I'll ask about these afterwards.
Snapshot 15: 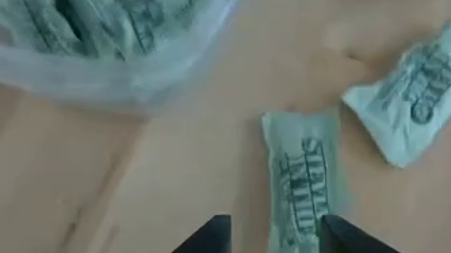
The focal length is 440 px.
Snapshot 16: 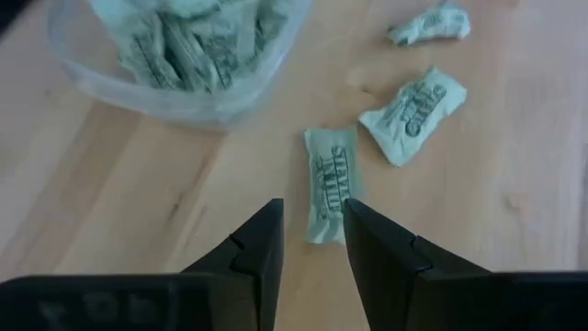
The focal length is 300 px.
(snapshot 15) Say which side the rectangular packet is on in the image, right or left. right
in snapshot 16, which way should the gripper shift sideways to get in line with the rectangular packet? right
